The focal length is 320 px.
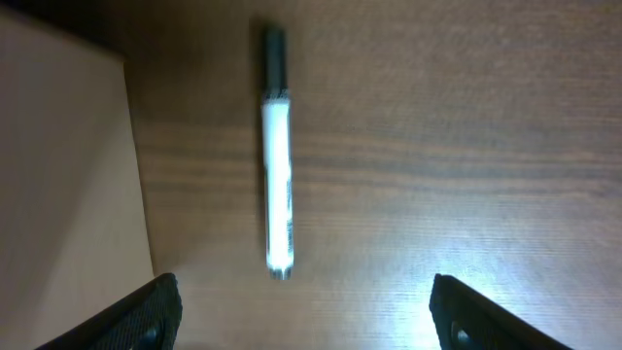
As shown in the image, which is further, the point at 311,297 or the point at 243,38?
the point at 311,297

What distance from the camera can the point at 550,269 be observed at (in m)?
0.201

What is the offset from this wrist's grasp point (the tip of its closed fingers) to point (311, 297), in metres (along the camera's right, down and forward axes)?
(0.002, 0.044, 0.106)

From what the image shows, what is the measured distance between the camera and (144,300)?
74mm

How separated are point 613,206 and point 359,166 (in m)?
0.162

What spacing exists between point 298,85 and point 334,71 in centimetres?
2.2

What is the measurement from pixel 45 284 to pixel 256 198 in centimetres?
10.3

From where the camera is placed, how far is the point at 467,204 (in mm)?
193

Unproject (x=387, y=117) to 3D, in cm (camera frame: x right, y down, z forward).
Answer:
(4.6, -3.3, 18.4)

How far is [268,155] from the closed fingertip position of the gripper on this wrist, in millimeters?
93

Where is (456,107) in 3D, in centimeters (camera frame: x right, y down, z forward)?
(8.7, -3.9, 18.4)

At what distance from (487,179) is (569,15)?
0.102 metres

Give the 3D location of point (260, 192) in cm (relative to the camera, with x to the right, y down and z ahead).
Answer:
(-2.8, 1.1, 18.9)

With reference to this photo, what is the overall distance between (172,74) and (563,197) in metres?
0.246

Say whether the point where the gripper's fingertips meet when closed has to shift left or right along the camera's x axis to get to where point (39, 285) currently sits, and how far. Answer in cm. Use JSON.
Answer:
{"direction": "left", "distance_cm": 9.7}

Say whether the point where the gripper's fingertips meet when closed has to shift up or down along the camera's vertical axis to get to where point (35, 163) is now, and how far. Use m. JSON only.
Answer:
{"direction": "up", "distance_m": 0.038}

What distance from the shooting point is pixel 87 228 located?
14.0cm

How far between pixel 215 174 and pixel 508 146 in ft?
0.579

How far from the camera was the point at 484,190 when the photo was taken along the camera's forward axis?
0.192 meters

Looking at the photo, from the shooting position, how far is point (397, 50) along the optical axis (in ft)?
0.585

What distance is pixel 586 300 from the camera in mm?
204

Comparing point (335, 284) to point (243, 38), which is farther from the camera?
point (335, 284)

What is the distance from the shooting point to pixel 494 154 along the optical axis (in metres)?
0.188

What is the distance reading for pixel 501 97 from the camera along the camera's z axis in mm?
184
